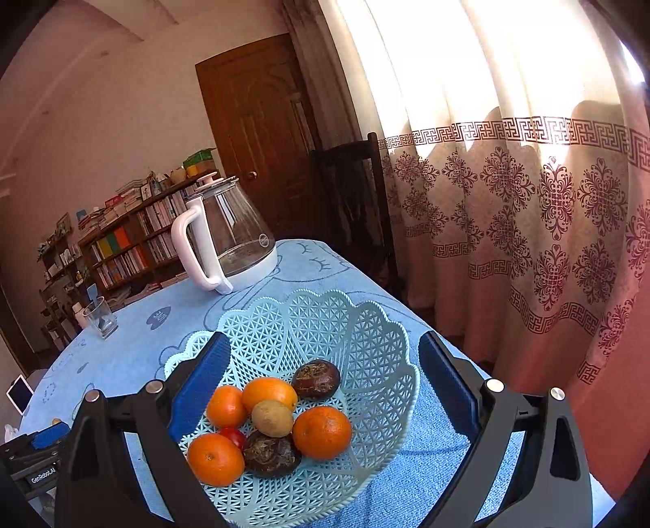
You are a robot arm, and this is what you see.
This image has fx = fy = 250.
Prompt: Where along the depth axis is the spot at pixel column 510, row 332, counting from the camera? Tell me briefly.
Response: 50.4 cm, roughly.

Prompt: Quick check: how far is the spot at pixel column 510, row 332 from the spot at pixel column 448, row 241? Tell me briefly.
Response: ~38.5 cm

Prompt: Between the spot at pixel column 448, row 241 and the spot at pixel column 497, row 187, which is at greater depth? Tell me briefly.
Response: It's the spot at pixel column 448, row 241.

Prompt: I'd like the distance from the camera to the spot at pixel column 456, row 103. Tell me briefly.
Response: It's about 46.0 cm away.

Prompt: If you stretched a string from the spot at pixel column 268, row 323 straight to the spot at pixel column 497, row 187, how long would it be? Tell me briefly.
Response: Best guess: 64.3 cm.

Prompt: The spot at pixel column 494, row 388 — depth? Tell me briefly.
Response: 6.1 cm, roughly.

